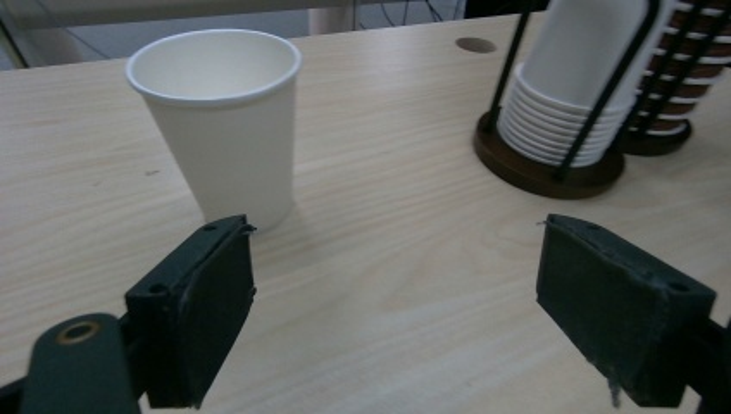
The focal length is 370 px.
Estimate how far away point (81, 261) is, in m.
0.190
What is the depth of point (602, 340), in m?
0.071
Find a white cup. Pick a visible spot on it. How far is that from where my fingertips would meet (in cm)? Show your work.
Where the fingertips would meet: pixel (399, 228), depth ≈ 11.2 cm
White cup: pixel (211, 78), depth ≈ 20.2 cm
Ahead = object depth − fingertip depth = 20.2 − 11.2 = 9.0 cm
Right of the fingertips ≈ -9.3 cm
Down from the fingertips ≈ -7.6 cm
Total distance = √(ahead² + right² + down²) = √(9.0² + (-9.3)² + (-7.6)²) = 15.0 cm
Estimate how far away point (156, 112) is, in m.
0.154
